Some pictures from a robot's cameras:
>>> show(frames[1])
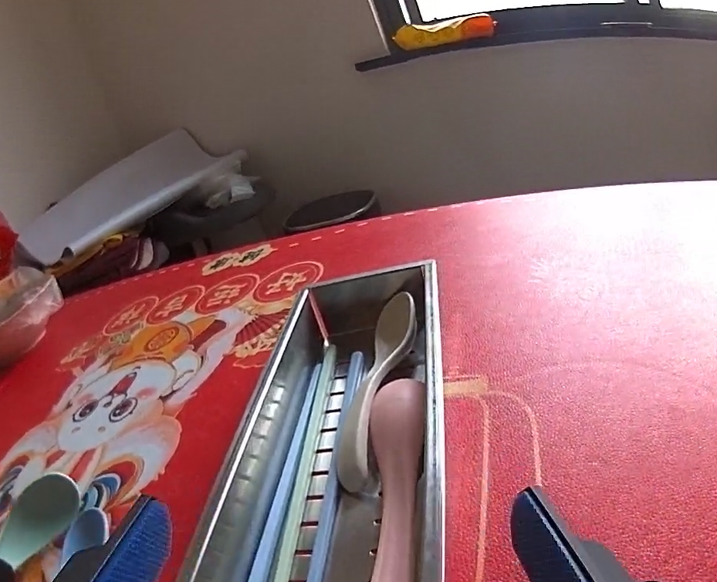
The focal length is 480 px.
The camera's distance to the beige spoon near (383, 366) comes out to 259 millimeters.
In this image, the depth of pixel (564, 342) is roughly 268 millimeters.
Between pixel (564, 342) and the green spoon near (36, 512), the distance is 337 millimeters.
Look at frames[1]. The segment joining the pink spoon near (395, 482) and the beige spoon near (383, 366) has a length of 75 millimeters.
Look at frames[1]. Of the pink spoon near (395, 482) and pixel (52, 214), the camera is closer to the pink spoon near (395, 482).
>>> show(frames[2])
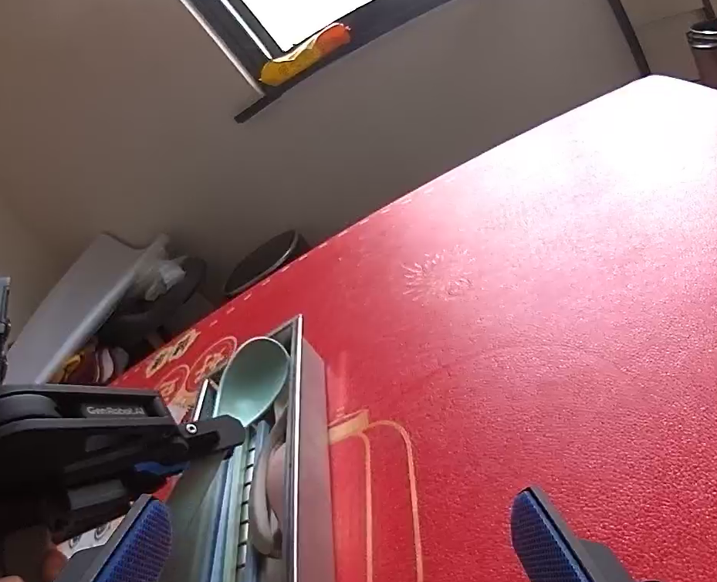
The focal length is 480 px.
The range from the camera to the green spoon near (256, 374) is 289 millimeters.
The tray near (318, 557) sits 181 millimeters from the camera.
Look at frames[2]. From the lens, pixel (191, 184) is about 1246 millimeters away.
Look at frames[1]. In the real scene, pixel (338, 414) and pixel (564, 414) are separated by 126 millimeters, point to point.
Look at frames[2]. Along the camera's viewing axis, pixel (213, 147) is 1203 millimeters out.
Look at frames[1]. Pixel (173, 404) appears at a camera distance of 326 millimeters.
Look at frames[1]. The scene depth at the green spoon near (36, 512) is 215 millimeters.
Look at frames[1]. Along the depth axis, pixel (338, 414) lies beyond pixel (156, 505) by 164 millimeters.
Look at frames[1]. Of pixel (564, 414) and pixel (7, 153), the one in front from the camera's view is pixel (564, 414).
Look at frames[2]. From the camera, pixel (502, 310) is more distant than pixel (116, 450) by 123 millimeters.
